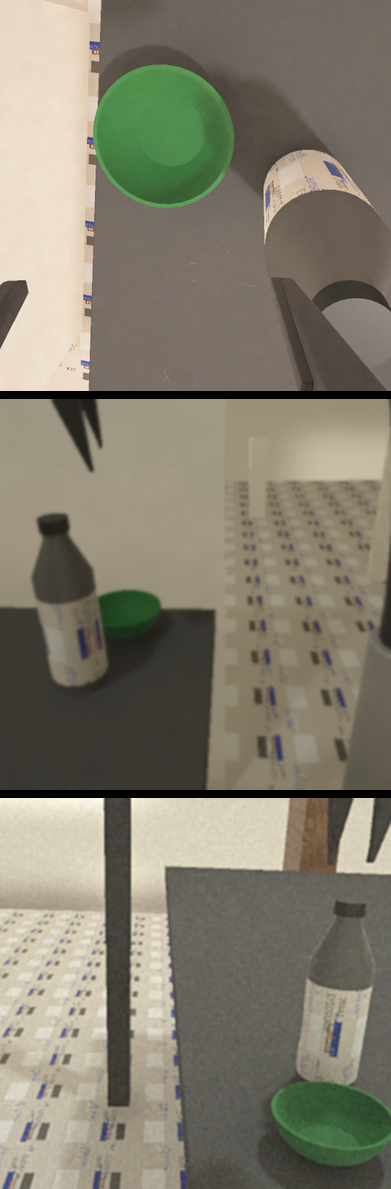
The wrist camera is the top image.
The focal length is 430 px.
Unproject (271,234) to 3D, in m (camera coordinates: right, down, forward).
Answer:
(0.038, 0.019, 0.215)

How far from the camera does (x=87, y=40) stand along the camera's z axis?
1.152 metres

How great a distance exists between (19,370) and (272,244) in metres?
1.021

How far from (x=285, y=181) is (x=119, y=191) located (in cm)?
15.8

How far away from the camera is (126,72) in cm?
33.3

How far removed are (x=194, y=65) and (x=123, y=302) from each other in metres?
0.219

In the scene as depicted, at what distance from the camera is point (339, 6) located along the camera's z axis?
0.299m

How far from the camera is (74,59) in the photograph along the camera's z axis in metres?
1.091

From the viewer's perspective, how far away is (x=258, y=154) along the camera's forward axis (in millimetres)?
337

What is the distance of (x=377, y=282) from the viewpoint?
0.175 m

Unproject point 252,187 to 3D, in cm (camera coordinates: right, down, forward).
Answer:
(4.5, -0.7, 34.6)

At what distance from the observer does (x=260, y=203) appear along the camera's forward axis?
34.9 cm

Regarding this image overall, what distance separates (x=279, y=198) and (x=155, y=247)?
0.161m

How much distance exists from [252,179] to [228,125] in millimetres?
63

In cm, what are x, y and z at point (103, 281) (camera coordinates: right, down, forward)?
(-8.4, 7.8, 39.2)

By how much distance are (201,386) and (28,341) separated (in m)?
0.790

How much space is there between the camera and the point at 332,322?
0.156 m

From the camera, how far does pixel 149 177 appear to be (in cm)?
34.2
